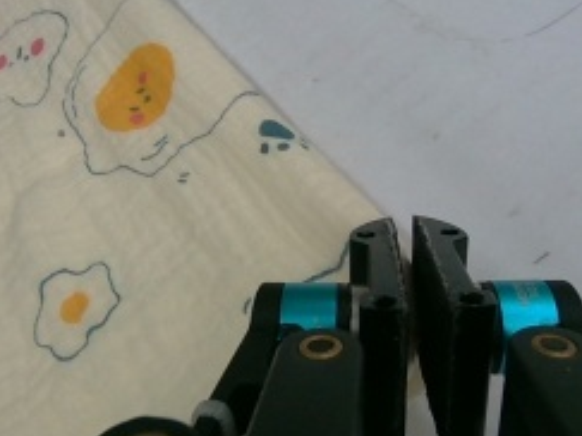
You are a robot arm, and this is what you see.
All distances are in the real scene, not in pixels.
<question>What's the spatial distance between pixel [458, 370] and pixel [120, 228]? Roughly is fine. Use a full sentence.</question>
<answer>Pixel [458, 370] and pixel [120, 228] sit about 6 in from each other.</answer>
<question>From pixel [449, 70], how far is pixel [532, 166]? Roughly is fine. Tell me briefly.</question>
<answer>Straight-line distance, pixel [449, 70] to pixel [532, 166]: 2 in.</answer>
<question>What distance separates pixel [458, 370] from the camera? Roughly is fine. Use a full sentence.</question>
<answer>The camera depth at pixel [458, 370] is 3 in.</answer>
